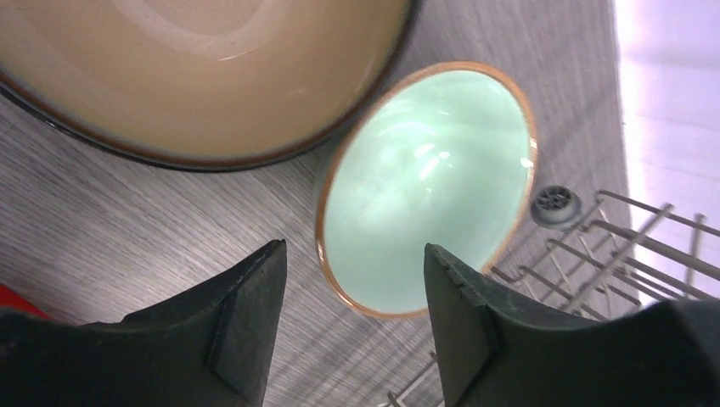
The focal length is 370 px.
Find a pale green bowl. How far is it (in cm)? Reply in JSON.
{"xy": [429, 181], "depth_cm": 20.5}
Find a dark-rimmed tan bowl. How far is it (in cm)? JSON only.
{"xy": [195, 59], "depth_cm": 13.5}
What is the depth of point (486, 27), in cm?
21.4
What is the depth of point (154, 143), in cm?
9.6
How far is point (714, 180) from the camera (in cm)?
31.9
